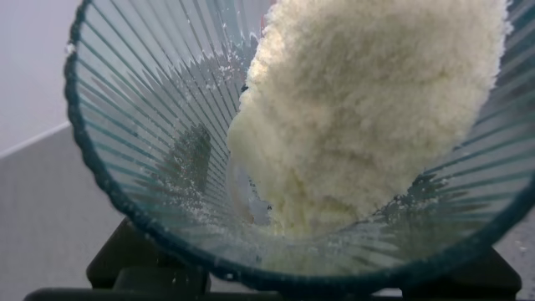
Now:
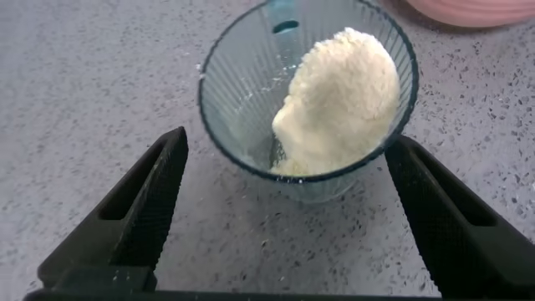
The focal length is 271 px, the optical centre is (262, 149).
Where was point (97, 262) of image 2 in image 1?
on the gripper
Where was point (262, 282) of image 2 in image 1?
out of view
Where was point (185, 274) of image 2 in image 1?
out of view
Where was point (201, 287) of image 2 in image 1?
out of view
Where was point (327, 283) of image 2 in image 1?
out of view
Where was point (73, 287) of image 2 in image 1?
on the gripper
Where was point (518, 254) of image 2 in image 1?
on the gripper
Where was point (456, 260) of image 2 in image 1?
on the gripper
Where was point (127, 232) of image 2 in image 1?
on the gripper
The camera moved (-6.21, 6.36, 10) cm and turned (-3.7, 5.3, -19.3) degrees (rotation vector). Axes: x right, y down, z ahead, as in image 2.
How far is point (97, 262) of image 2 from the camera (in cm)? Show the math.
In image 1: it moves with the camera, so can't triangulate
Depth ≈ 6.3 cm
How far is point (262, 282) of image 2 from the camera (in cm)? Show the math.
In image 1: out of view, so can't triangulate
Depth ≈ 18.3 cm
